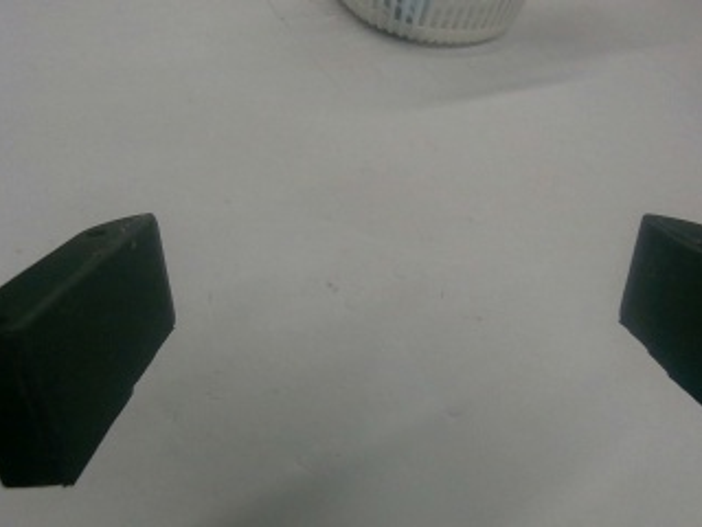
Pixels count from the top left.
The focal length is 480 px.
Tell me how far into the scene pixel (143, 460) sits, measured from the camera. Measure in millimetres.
134 millimetres

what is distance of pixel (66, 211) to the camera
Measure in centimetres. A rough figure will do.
18 centimetres

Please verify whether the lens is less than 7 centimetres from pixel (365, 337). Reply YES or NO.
NO

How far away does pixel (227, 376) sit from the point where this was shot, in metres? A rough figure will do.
0.15 metres

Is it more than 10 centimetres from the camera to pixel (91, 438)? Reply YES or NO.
NO

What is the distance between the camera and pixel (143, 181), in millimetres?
190 millimetres

